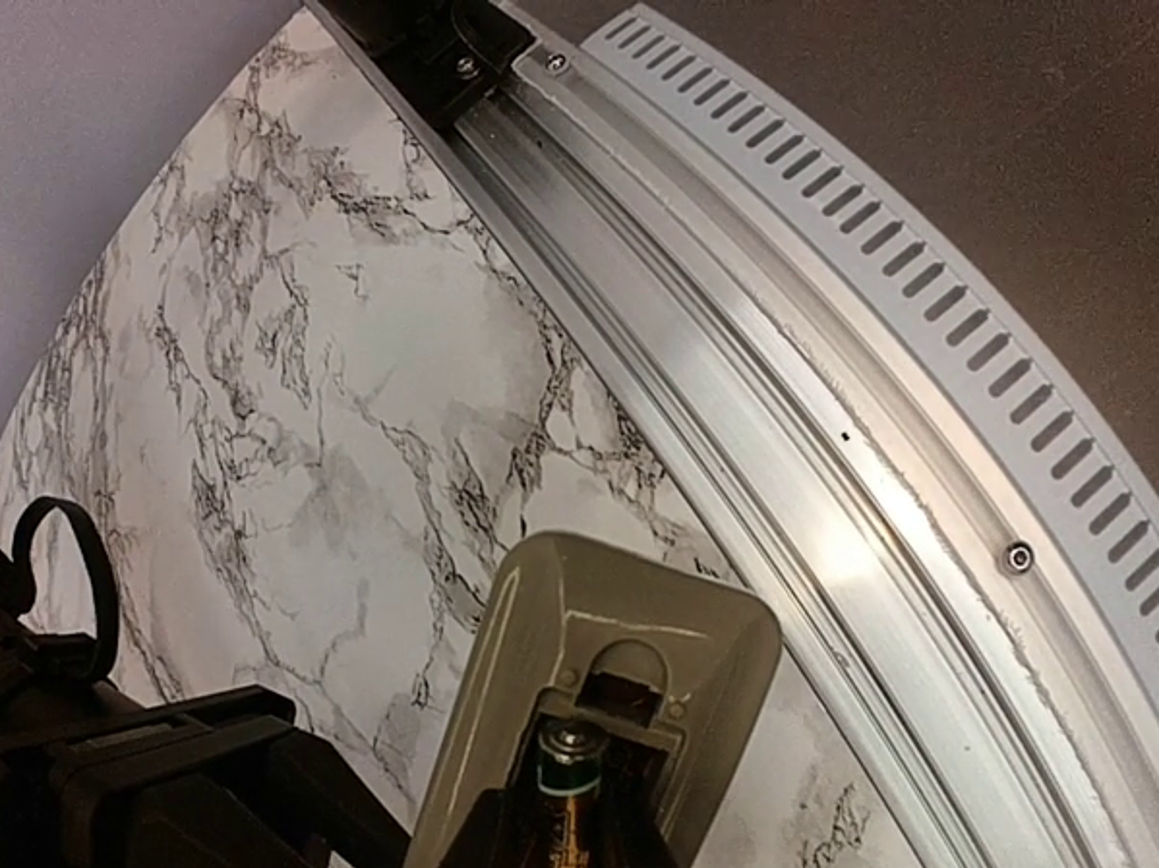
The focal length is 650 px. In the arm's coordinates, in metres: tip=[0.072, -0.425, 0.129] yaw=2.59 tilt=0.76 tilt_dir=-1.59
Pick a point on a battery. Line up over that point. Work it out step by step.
Battery: pixel (571, 745)
Spot straight below the gripper: (558, 816)
Gap right in the picture ≈ 0.006 m
Gap up in the picture ≈ 0.014 m
Picture right, in the arm's axes = (cos(yaw), sin(yaw)) = (cos(2.59), sin(2.59)) = (-0.852, 0.524)
Picture up, in the arm's axes = (-sin(yaw), cos(yaw)) = (-0.524, -0.852)
Move = gap right · picture right + gap up · picture up = 0.006 · (-0.852, 0.524) + 0.014 · (-0.524, -0.852) = (-0.012, -0.009) m
New position = tip + move = (0.072, -0.425) + (-0.012, -0.009) = (0.060, -0.434) m
Length of the move = √((-0.012)² + (-0.009)²) = 0.015 m
Lined up to begin with (within 0.02 m)? 0.015 < 0.02, so yes
